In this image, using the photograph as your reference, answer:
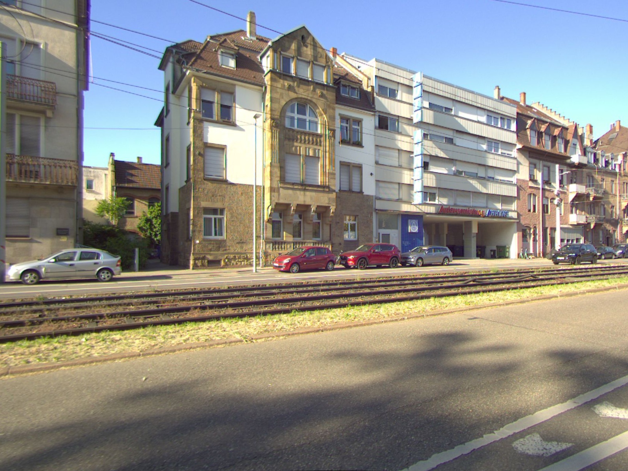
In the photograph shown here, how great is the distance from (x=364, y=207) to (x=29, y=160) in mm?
21175

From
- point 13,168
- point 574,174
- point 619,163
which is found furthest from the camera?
point 619,163

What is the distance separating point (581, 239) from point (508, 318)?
171 feet

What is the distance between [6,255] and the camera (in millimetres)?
19851

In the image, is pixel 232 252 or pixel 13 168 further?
pixel 232 252

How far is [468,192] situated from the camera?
37423 millimetres

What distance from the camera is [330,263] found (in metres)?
24.1

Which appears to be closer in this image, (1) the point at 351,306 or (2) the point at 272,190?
(1) the point at 351,306

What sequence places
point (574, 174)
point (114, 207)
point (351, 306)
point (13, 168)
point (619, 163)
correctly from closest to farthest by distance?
point (351, 306) < point (13, 168) < point (114, 207) < point (574, 174) < point (619, 163)

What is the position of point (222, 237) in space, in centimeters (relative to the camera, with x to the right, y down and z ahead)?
(-582, 13, 2509)

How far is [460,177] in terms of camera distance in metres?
36.5

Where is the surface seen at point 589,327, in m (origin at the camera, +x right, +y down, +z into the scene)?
(4.62, 1.49, 6.20)

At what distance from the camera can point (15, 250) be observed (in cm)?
2004

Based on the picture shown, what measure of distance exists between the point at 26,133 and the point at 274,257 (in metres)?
13.9

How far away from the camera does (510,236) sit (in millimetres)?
40945

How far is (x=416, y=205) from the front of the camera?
33550 millimetres

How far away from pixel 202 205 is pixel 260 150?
5.25 metres

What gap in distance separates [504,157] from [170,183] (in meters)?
33.2

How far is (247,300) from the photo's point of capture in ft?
31.2

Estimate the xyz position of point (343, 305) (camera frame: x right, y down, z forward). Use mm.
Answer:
(617, 1401, 7972)

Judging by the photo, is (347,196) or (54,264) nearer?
(54,264)

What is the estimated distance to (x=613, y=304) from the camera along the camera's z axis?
8.24 meters

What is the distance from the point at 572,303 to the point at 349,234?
73.1 feet
